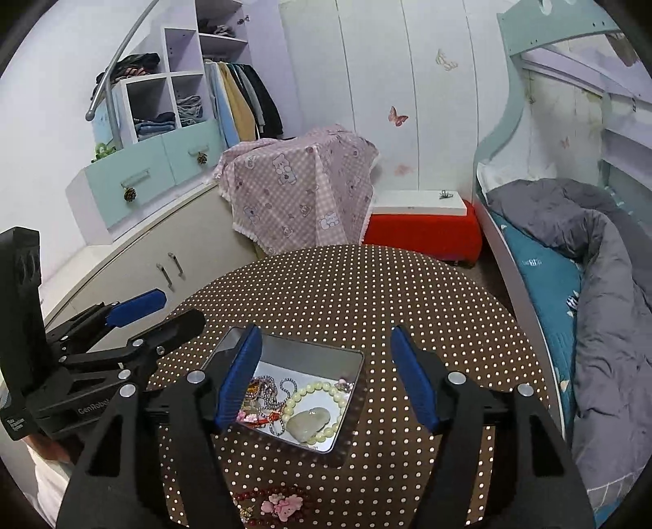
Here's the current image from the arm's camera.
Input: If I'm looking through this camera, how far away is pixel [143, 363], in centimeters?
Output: 9.3
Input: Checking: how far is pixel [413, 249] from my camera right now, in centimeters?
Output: 138.2
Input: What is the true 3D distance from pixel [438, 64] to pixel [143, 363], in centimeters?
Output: 168.9
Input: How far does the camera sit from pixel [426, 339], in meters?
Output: 0.270
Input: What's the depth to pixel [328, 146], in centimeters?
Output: 96.5
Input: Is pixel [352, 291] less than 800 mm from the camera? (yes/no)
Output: yes
